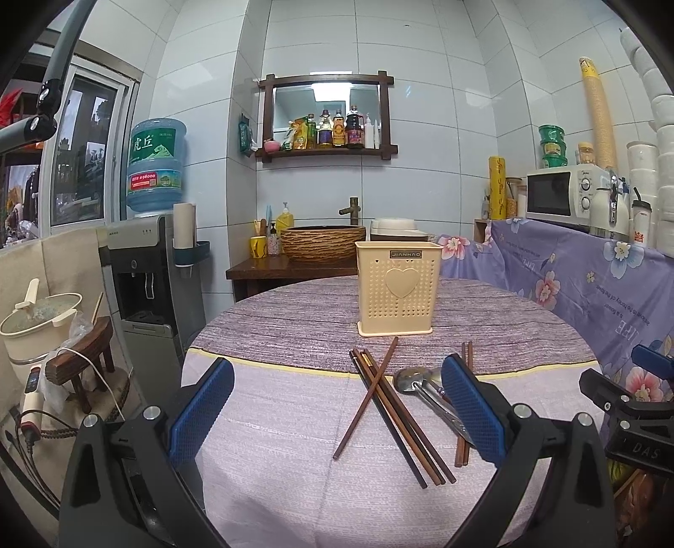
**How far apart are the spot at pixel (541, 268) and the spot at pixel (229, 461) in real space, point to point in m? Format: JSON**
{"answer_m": 1.100}

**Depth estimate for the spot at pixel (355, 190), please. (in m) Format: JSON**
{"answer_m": 1.360}

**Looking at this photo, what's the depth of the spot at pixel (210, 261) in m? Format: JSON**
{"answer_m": 1.052}

